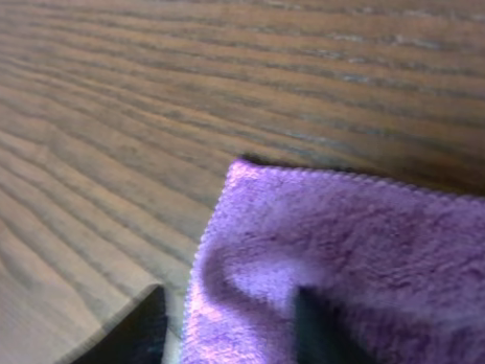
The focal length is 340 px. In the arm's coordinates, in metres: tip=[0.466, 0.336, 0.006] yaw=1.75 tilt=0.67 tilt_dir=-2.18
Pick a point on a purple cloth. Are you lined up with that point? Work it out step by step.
Purple cloth: at (438, 265)
Spot straight below the gripper: (246, 301)
Gap right in the image ~ 0.051 m
Gap up in the image ~ 0.017 m
Image right, in the arm's axes = (cos(yaw), sin(yaw)) = (cos(1.75), sin(1.75)) = (-0.178, 0.984)
Image up, in the arm's axes = (-sin(yaw), cos(yaw)) = (-0.984, -0.178)
Move = gap right * image right + gap up * image up = 0.051 * (-0.178, 0.984) + 0.017 * (-0.984, -0.178) = (-0.026, 0.047) m
New position = tip + move = (0.466, 0.336) + (-0.026, 0.047) = (0.440, 0.383) m
Length of the move = sqrt((-0.026)**2 + 0.047**2) = 0.054 m
Lined up (within 0.02 m)? 0.054 >= 0.02, so no
